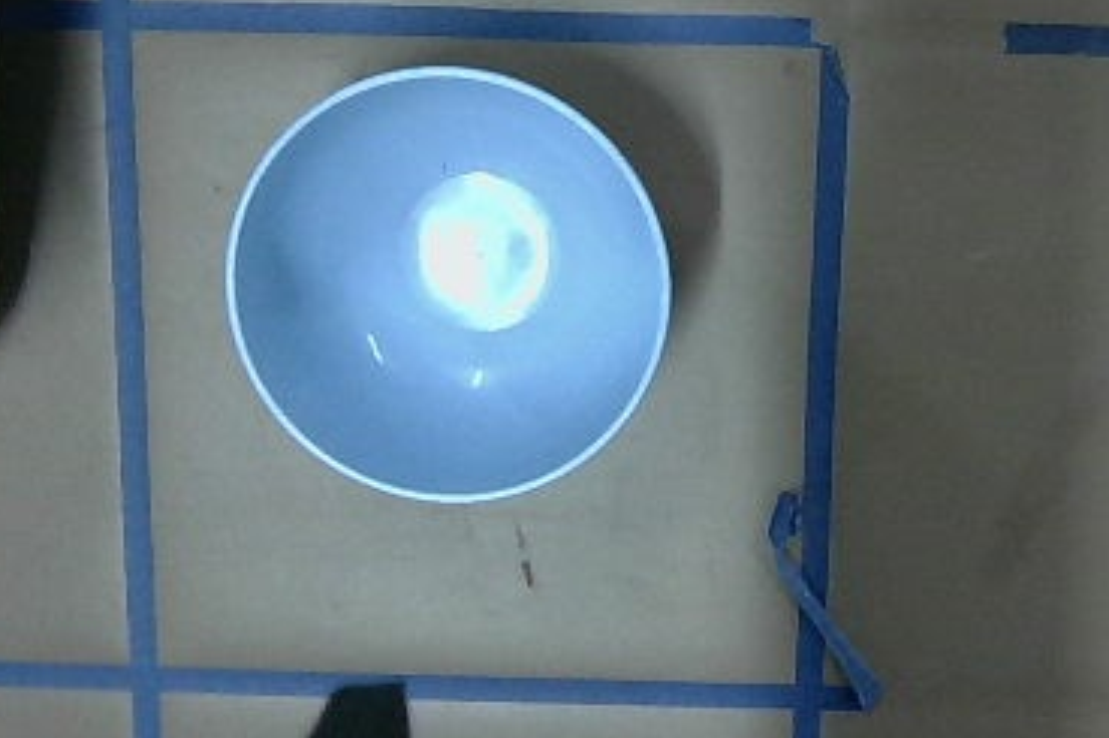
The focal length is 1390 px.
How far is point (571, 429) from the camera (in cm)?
45.2
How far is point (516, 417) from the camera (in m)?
0.469
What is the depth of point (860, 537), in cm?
49.5
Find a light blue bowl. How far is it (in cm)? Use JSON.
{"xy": [444, 248], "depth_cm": 47.8}
